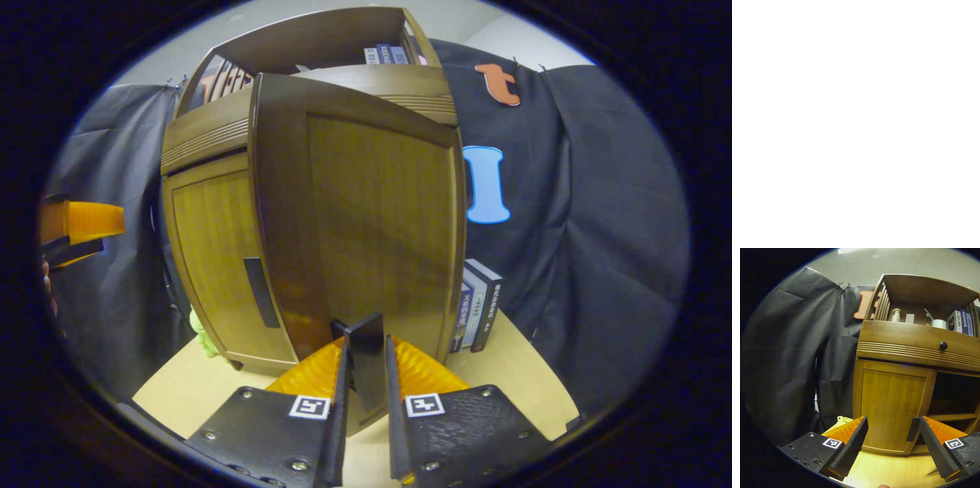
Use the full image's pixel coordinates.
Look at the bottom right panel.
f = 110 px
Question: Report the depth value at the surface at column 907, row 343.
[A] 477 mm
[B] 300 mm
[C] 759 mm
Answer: B

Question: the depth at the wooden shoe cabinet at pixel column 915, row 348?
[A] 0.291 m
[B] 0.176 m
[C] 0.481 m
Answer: A

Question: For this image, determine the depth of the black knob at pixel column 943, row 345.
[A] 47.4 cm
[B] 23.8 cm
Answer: B

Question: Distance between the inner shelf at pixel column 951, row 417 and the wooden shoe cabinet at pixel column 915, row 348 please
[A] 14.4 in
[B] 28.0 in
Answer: A

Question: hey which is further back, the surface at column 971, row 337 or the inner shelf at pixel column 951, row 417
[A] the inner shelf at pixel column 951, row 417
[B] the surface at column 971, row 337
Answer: A

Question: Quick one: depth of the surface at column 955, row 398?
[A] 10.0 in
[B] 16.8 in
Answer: B

